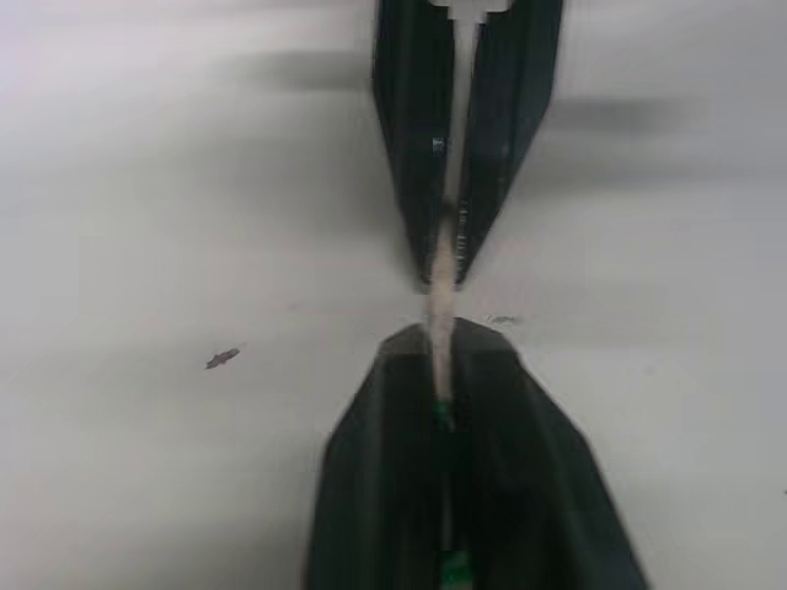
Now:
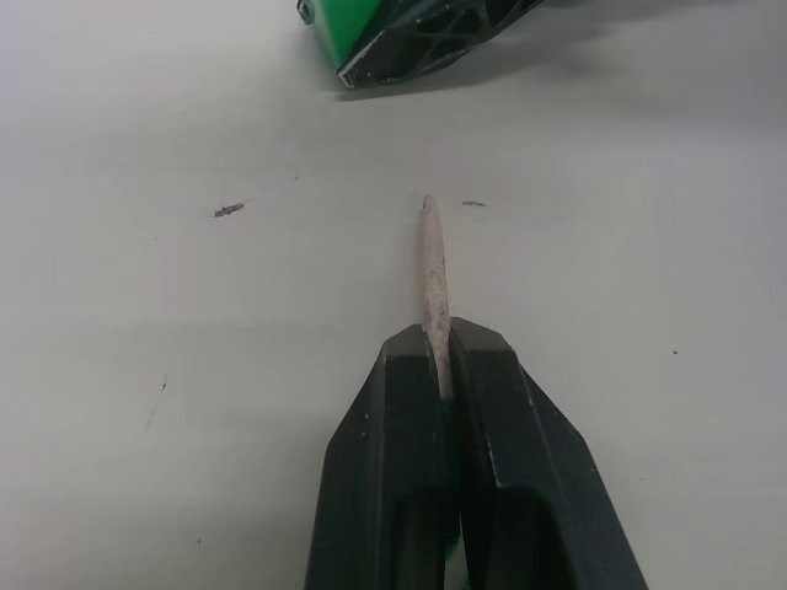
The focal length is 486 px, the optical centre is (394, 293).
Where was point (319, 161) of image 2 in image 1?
[314, 284]
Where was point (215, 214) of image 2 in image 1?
[207, 365]
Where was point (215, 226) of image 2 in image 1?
[208, 373]
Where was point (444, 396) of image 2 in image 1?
on the gripper
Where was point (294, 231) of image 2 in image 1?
[298, 375]
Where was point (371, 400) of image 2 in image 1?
on the gripper
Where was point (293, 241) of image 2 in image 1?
[298, 387]
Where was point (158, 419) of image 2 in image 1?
out of view
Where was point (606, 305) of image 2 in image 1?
[661, 426]
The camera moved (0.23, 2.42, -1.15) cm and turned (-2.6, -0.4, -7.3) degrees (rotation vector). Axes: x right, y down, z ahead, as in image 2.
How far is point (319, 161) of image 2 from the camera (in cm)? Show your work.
Match in image 1: (314, 284)
Lens distortion: small
With the camera's turn undone = (314, 284) rotated by (2.6, 0.4, 7.3) degrees = (320, 252)
Parallax in y = 252 - 161 = 91 px
Pixels from centre = 252 - 293 = -41 px
Depth = (focal length × move down - pixels from centre × move ahead) / parallax = (486 × 2.42 - (-41) × (-1.15)) / 91 = (1176.12 - 47.15) / 91 = 1128.97 / 91 = 12.4 cm
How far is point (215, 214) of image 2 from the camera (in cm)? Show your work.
Match in image 1: (207, 365)
Lens distortion: small
With the camera's turn undone = (207, 365) rotated by (2.6, 0.4, 7.3) degrees = (206, 319)
Parallax in y = 319 - 214 = 105 px
Pixels from centre = 319 - 293 = 26 px
Depth = (focal length × move down - pixels from centre × move ahead) / parallax = (486 × 2.42 - 26 × (-1.15)) / 105 = (1176.12 - (-29.9)) / 105 = 1206.02 / 105 = 11.5 cm
